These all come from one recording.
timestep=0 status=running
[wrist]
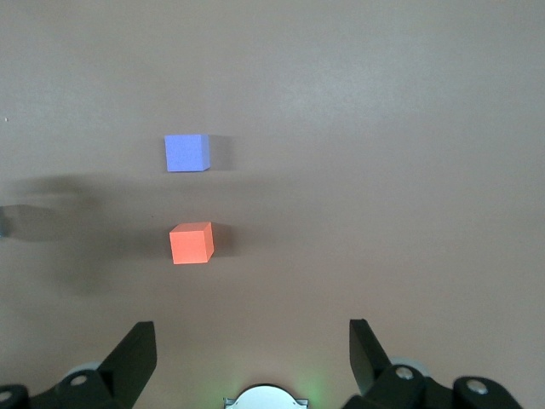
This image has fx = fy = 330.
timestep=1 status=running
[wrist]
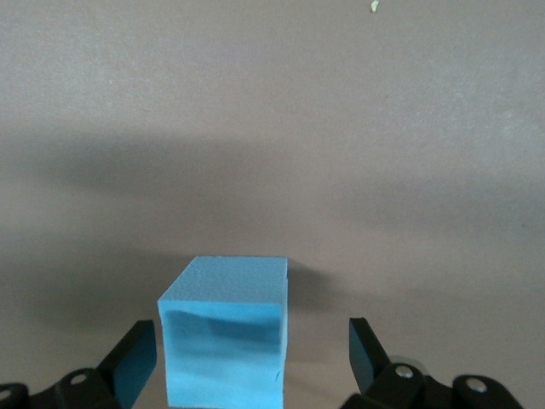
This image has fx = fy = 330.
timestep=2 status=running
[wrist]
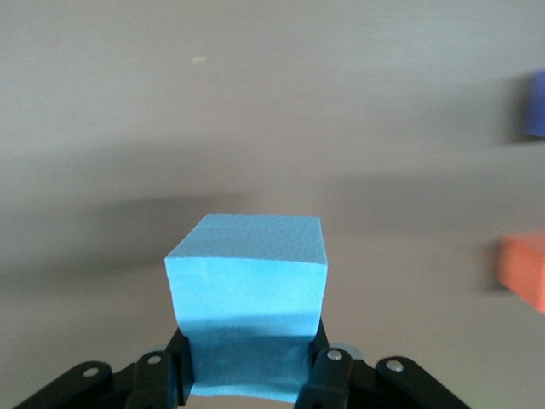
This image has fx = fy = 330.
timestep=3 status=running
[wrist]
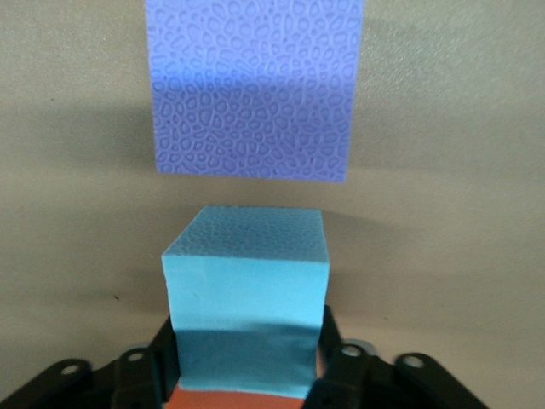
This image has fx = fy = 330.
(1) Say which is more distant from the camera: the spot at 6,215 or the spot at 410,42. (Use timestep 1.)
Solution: The spot at 6,215.
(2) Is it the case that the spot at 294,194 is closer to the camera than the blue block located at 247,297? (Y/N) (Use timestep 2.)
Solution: N.
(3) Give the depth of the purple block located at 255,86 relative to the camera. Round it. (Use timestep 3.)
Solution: Roughly 9 cm.
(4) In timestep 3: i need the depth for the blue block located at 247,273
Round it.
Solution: That's 12 cm.
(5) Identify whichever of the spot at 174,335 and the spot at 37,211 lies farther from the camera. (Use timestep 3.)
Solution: It's the spot at 37,211.
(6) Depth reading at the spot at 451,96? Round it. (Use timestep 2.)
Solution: That's 31 cm.
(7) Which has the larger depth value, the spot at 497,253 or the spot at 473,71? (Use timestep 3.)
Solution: I'd go with the spot at 497,253.
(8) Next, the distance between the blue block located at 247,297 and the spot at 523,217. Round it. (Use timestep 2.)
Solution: The distance is about 36 cm.
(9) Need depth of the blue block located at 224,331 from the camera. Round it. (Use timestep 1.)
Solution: Maybe 14 cm.
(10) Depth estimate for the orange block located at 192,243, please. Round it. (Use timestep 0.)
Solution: Roughly 58 cm.
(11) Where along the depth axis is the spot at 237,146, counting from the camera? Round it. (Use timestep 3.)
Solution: I'd estimate 10 cm.
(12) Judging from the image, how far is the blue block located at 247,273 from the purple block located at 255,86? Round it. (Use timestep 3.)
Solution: About 6 cm apart.
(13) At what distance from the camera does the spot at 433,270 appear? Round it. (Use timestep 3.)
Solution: Close to 17 cm.
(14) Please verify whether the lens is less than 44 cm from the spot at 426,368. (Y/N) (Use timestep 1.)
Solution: Y.
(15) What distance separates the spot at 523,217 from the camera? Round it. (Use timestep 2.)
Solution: I'd say 35 cm.
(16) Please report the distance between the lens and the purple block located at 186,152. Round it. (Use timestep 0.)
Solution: Maybe 54 cm.
